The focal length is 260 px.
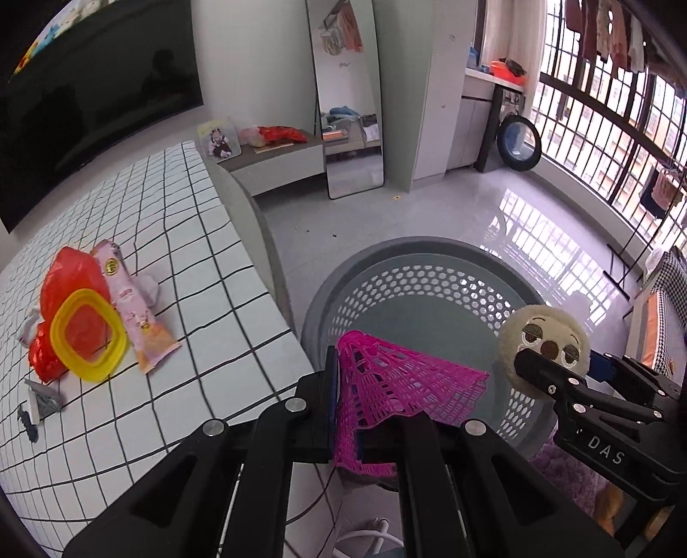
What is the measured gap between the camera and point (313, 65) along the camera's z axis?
100.2 centimetres

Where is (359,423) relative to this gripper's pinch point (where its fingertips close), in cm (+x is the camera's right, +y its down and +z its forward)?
(0.5, 0.9, -5.4)

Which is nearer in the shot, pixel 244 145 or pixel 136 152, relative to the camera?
pixel 136 152

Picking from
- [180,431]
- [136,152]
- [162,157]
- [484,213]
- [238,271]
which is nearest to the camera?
[180,431]

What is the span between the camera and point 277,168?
125.3 cm

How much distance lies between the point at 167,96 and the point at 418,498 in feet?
4.829

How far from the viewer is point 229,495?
52mm

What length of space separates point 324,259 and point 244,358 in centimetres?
108.8

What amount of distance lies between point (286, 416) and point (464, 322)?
32.7cm

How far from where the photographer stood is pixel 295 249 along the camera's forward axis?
4.223 feet

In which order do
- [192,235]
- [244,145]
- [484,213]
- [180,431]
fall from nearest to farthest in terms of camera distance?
[180,431] → [192,235] → [244,145] → [484,213]

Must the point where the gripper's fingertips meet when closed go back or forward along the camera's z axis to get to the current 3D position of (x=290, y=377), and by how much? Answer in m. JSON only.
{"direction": "forward", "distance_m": 0.035}

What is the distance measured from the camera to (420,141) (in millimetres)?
1370

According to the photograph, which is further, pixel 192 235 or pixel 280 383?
pixel 192 235

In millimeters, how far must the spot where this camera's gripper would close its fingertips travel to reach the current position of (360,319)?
202

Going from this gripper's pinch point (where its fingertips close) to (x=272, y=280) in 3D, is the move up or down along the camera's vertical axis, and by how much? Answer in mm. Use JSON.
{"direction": "up", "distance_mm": 41}

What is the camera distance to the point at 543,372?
110 mm

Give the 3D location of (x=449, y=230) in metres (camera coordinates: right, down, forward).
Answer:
(0.614, -0.334, 1.420)

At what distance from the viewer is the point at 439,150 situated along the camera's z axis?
1508 mm

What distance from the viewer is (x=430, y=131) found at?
1.347 m

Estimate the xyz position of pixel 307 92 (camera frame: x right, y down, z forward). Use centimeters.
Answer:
(-20.7, -112.1, 119.9)

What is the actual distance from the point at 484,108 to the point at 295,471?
2297 mm

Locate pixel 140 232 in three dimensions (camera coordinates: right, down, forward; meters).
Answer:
(-0.267, -0.073, 0.265)

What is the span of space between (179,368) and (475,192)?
208.0cm

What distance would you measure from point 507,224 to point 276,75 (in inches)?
66.95

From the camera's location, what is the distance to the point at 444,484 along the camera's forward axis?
4.6 cm

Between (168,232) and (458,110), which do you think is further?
(458,110)
